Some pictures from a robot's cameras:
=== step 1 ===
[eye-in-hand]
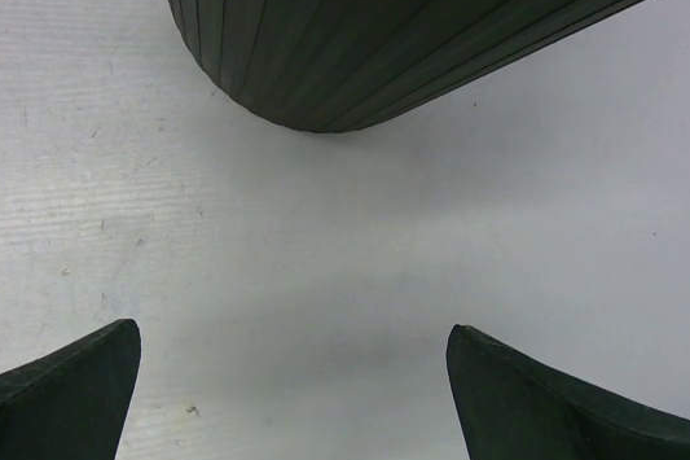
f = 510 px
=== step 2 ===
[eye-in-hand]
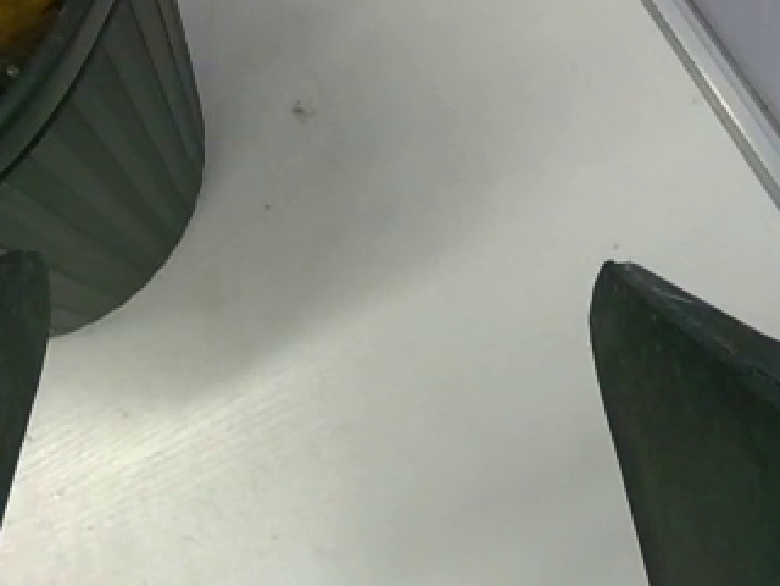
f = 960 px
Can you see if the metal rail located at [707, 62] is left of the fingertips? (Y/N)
N.
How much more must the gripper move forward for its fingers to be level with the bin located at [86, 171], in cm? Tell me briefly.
The bin located at [86, 171]: 8.7 centimetres.
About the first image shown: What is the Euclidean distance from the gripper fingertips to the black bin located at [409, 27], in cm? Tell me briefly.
About 9.4 centimetres from the black bin located at [409, 27].
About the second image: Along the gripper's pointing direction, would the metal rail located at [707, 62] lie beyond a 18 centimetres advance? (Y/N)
Y.
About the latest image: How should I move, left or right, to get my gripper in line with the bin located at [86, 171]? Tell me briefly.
Left for the bin located at [86, 171].
